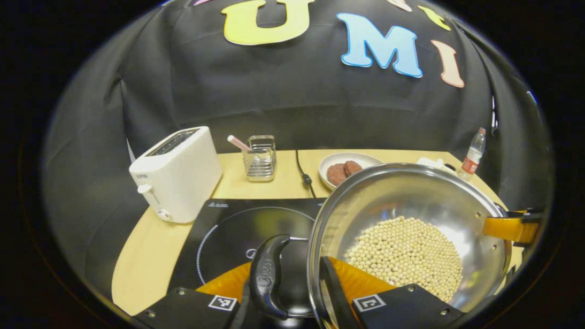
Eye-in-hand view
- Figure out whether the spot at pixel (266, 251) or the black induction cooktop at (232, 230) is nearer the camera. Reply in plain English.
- Of the black induction cooktop at (232, 230) and the spot at pixel (266, 251), the shallower in depth is the spot at pixel (266, 251).
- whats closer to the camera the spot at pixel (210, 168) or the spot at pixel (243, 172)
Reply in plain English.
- In this photo, of the spot at pixel (210, 168) and the spot at pixel (243, 172), the one closer to the camera is the spot at pixel (210, 168).
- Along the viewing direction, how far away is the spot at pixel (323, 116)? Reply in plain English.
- The spot at pixel (323, 116) is at a depth of 0.606 m.
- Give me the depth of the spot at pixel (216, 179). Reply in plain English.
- Seen from the camera, the spot at pixel (216, 179) lies at a depth of 0.463 m.
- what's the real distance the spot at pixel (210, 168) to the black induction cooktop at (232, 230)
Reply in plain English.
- The spot at pixel (210, 168) and the black induction cooktop at (232, 230) are 0.249 m apart.
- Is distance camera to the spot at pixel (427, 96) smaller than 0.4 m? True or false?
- false
